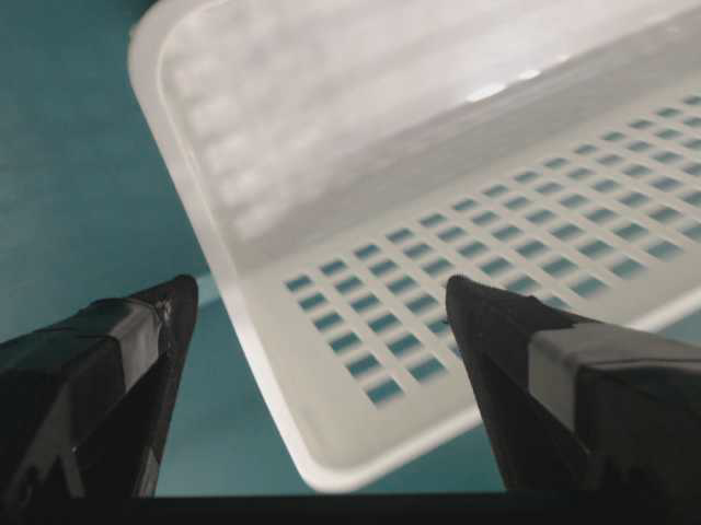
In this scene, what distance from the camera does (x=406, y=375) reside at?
0.219 metres

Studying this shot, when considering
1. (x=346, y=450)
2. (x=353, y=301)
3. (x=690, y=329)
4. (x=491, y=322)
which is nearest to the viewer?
(x=491, y=322)

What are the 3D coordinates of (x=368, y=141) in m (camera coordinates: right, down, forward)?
(0.012, -0.048, 0.280)

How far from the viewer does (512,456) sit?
0.136m

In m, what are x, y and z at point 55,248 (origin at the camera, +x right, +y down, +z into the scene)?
(-0.105, -0.004, 0.254)

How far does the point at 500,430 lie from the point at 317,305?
0.123 metres

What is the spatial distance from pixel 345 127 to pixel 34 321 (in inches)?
5.58

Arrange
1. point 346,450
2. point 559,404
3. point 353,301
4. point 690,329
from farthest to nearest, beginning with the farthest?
point 690,329, point 353,301, point 346,450, point 559,404

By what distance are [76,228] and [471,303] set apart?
0.538ft

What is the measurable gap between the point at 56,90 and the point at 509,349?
17.9 cm

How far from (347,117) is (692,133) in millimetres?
145

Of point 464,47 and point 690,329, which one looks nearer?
point 464,47

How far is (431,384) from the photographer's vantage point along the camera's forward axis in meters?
0.214

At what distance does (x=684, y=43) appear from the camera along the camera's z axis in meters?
0.315

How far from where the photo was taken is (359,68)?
0.867 ft

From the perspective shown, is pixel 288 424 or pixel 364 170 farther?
pixel 364 170

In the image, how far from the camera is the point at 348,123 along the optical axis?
27.3cm

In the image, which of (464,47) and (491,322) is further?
(464,47)

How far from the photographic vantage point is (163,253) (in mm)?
270

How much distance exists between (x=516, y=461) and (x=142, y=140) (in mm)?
175

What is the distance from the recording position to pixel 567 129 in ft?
1.015

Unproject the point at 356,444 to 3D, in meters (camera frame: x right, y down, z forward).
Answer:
(0.005, 0.054, 0.202)

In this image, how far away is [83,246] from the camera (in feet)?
0.844
